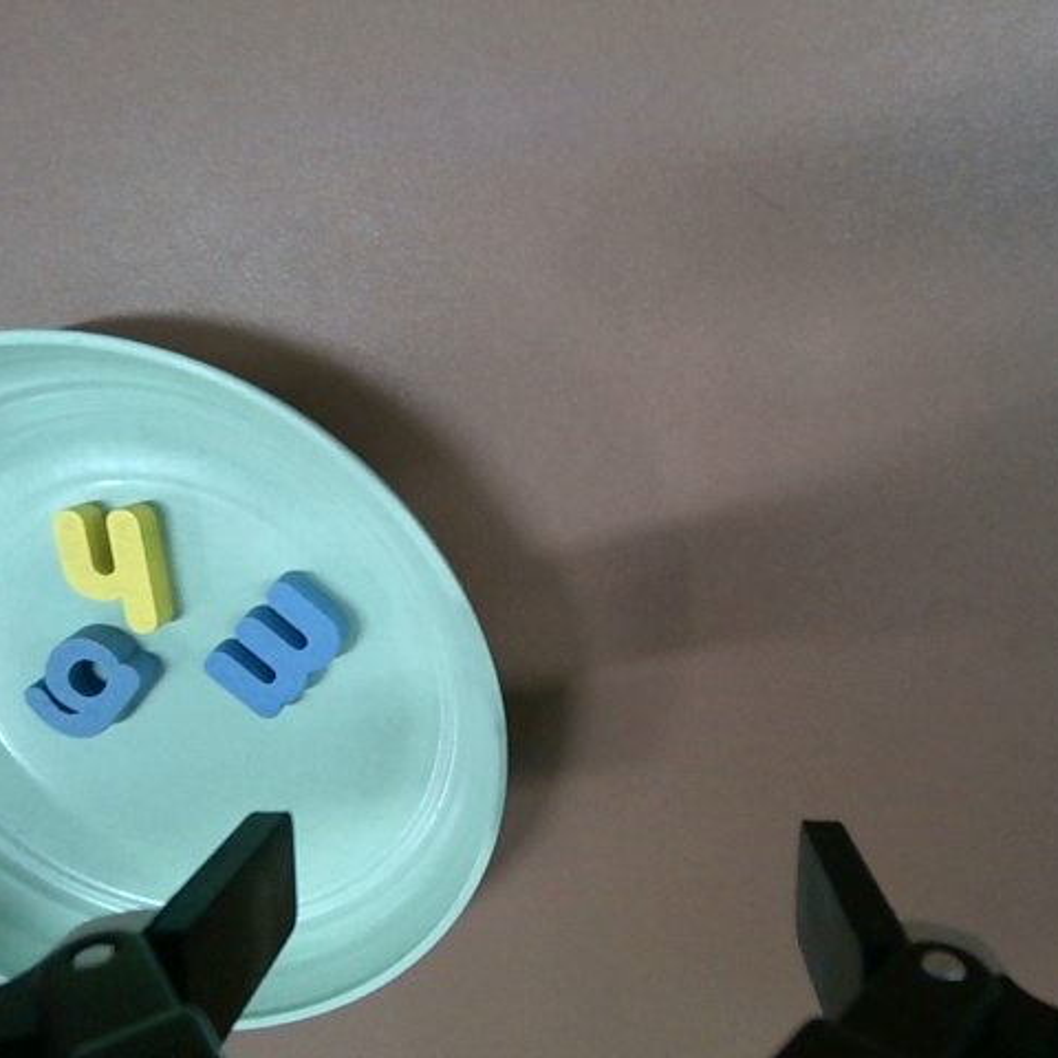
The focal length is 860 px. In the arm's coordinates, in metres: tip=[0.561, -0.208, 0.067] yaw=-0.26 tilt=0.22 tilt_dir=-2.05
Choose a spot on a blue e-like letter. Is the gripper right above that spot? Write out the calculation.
Blue e-like letter: at (278, 644)
Going straight down, the gripper lands at: (576, 685)
Offset right in the image ≈ -0.076 m
Offset up in the image ≈ 0.017 m
Image right, in the arm's axes = (cos(yaw), sin(yaw)) = (cos(-0.26), sin(-0.26)) = (0.966, -0.257)
Image up, in the arm's axes = (-sin(yaw), cos(yaw)) = (0.257, 0.966)
Move = offset right * image right + offset up * image up = -0.076 * (0.966, -0.257) + 0.017 * (0.257, 0.966) = (-0.069, 0.036) m
New position = tip + move = (0.561, -0.208) + (-0.069, 0.036) = (0.492, -0.172) m
Length of the move = sqrt((-0.069)^2 + 0.036^2) = 0.078 m
Lined up (within 0.02 m)? 0.078 >= 0.02, so no
